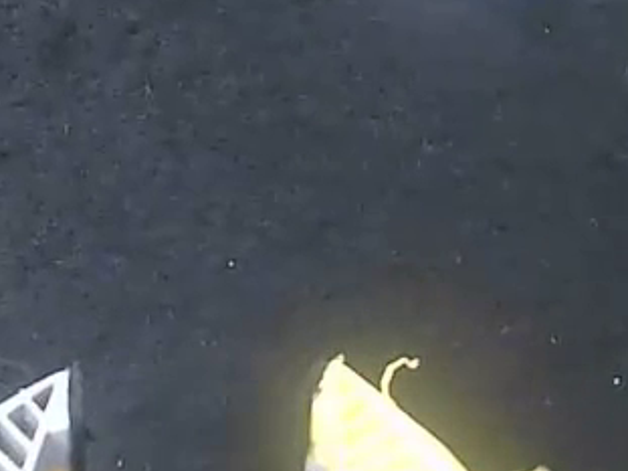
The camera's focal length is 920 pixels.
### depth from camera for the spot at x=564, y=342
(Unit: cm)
Relative to the camera, the spot at x=564, y=342 sits at a depth of 21.0 cm.

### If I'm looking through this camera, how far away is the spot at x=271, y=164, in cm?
The z-distance from the camera to the spot at x=271, y=164 is 20.8 cm.

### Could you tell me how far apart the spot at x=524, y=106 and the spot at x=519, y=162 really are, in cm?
The 3D distance between the spot at x=524, y=106 and the spot at x=519, y=162 comes to 1.6 cm.

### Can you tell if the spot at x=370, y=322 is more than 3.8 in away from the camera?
yes

